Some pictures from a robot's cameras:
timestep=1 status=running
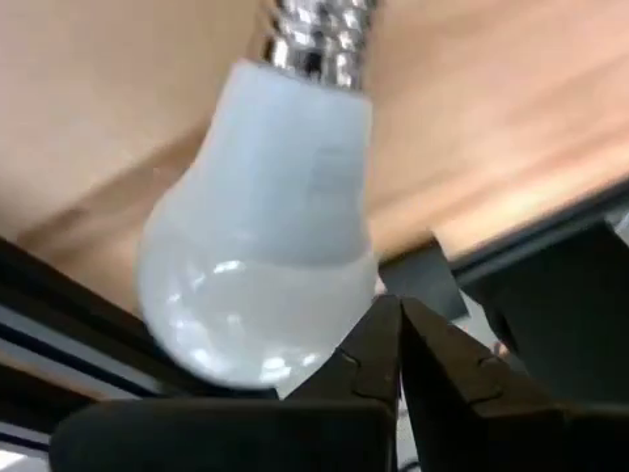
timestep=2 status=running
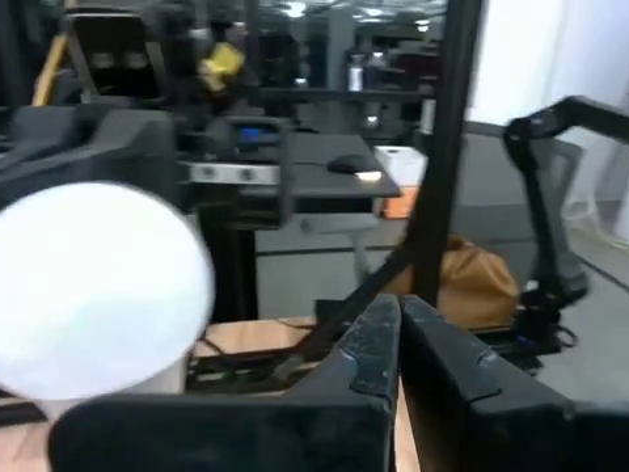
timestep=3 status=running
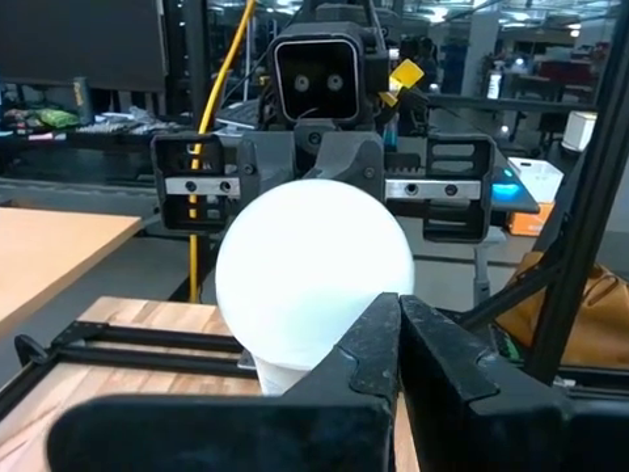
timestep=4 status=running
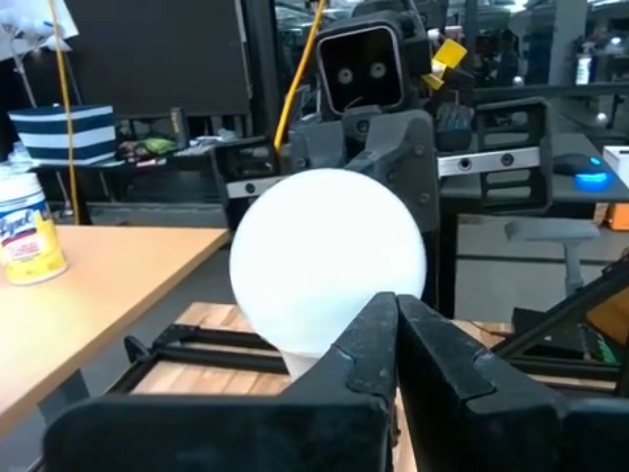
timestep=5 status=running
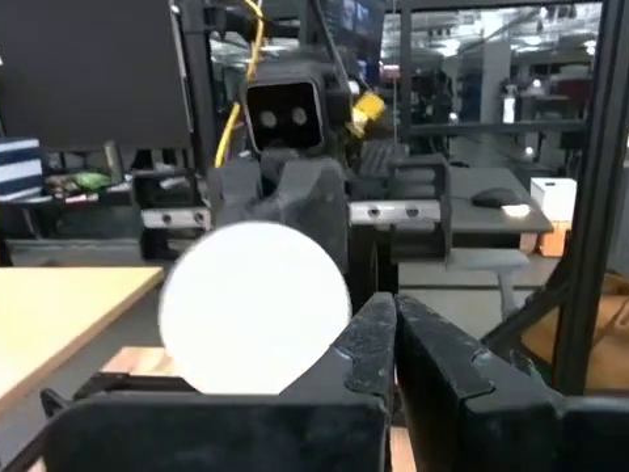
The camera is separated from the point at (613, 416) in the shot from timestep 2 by 1.3 inches.
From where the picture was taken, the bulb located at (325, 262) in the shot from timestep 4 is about 4.8 inches away.
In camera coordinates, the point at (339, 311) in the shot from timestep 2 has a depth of 24.6 inches.
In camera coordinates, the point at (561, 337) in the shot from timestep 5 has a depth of 20.6 inches.
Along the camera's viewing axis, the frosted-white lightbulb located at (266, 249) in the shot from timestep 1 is 4.4 inches out.
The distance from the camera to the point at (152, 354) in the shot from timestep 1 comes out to 6.5 inches.
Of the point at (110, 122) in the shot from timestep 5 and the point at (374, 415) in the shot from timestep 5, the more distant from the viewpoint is the point at (110, 122) in the shot from timestep 5.
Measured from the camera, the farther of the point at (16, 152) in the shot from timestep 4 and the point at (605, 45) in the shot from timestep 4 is the point at (605, 45) in the shot from timestep 4.
